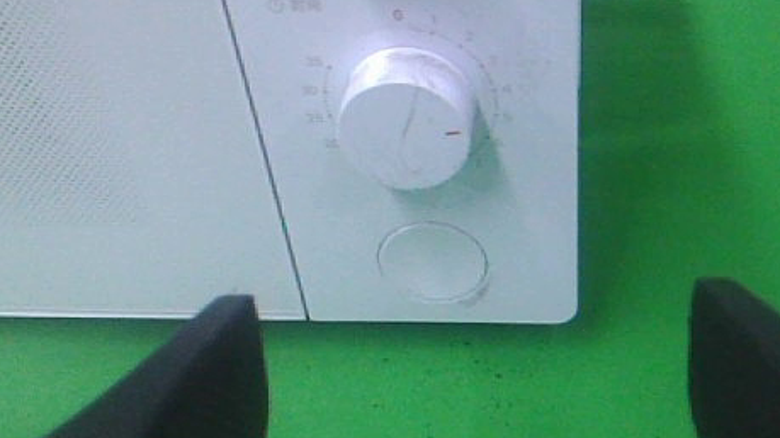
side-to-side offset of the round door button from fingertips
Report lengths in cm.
0.7 to the left
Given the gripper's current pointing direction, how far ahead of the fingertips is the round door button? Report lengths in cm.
13.9
